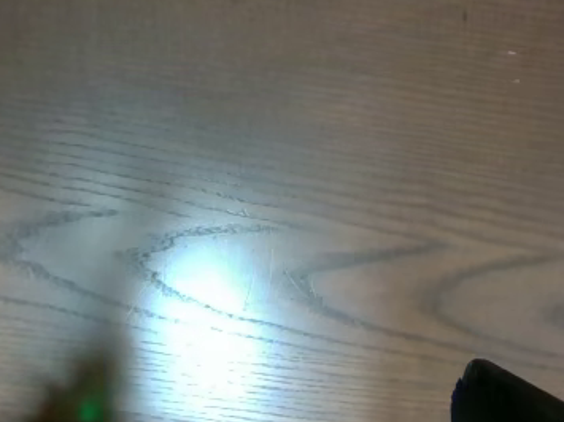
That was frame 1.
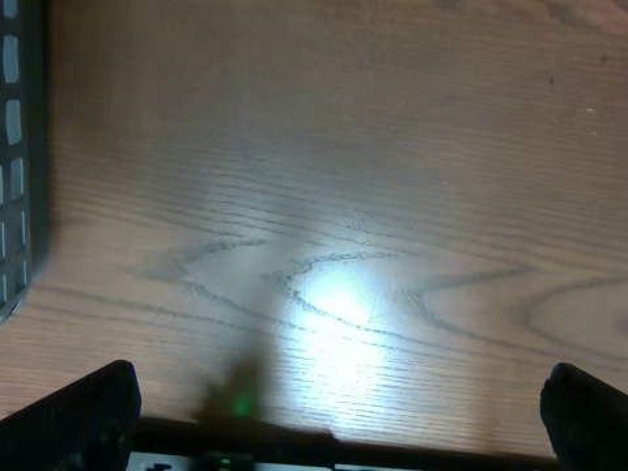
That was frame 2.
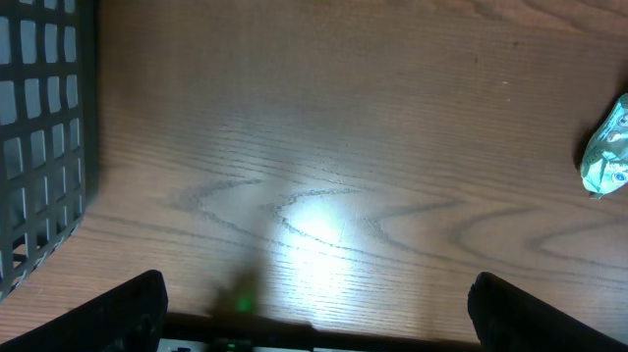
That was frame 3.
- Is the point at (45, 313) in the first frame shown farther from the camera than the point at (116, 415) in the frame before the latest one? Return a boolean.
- true
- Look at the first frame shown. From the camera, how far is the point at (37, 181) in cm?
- 31.4 cm
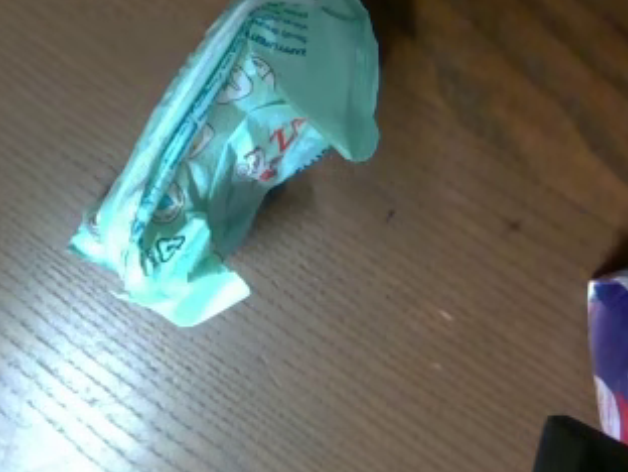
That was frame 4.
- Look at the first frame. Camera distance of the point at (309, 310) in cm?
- 37.6 cm
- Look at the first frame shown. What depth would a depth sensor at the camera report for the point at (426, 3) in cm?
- 31.5 cm
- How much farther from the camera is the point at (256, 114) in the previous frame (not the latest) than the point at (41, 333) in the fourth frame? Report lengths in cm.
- 9.2 cm
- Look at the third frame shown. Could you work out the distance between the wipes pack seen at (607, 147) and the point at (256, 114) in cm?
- 34.8 cm
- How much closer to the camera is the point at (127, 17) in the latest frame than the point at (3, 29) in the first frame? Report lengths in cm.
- 7.4 cm
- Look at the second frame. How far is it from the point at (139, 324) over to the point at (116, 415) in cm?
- 30.4 cm
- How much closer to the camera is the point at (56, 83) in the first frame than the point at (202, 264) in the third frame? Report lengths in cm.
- 8.0 cm
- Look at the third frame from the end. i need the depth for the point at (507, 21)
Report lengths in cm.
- 28.3 cm
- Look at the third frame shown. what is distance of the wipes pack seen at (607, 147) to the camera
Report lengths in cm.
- 30.8 cm
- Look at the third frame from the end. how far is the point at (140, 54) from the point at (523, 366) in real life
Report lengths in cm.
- 40.3 cm
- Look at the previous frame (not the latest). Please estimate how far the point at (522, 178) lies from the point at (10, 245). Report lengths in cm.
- 45.4 cm
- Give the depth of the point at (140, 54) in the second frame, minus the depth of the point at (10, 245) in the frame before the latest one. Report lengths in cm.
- 8.5 cm
